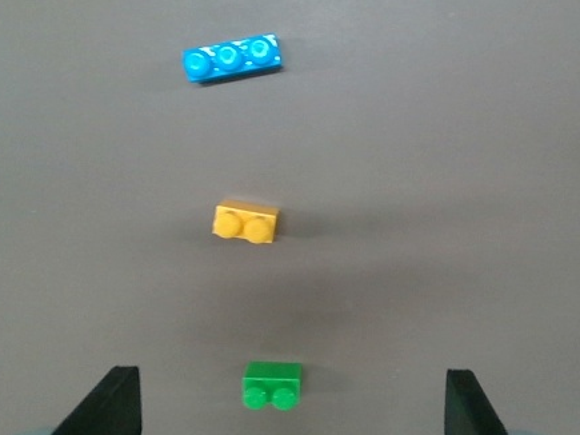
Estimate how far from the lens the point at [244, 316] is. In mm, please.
Approx. 619 millimeters.
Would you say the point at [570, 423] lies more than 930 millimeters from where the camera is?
No.
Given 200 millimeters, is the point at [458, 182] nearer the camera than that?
No.
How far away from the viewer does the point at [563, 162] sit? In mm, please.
Approx. 555 millimeters.
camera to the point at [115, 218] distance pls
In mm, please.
Approx. 599 millimeters.
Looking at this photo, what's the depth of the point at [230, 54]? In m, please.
Approx. 0.504 meters.
